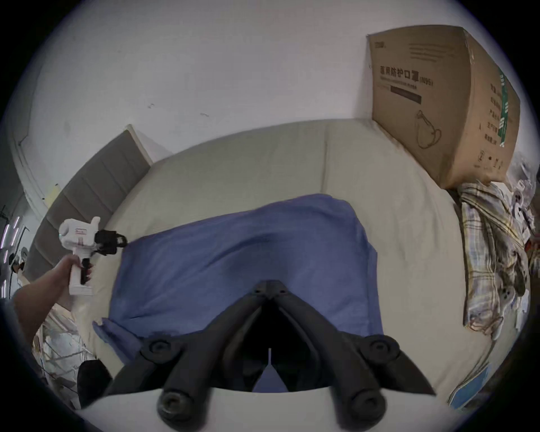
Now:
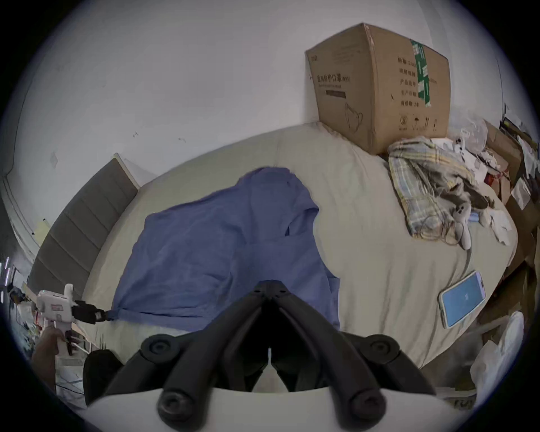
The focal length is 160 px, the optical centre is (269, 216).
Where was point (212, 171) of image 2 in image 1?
[236, 162]
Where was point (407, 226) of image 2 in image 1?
[465, 311]
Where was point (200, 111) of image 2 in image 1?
[230, 83]
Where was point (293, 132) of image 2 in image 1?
[343, 127]
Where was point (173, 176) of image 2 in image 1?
[189, 159]
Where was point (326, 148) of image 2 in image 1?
[390, 162]
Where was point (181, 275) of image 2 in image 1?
[180, 326]
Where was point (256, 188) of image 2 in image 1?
[300, 213]
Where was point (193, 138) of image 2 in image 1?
[218, 115]
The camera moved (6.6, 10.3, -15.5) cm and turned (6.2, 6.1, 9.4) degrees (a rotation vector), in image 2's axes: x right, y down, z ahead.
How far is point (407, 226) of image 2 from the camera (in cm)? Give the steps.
Match in image 1: (465, 311)
Lens distortion: too large to triangulate
Depth by eye ≈ 26.9 cm
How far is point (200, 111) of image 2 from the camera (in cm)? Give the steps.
Match in image 1: (230, 83)
Lens distortion: too large to triangulate
Depth by eye ≈ 79.7 cm
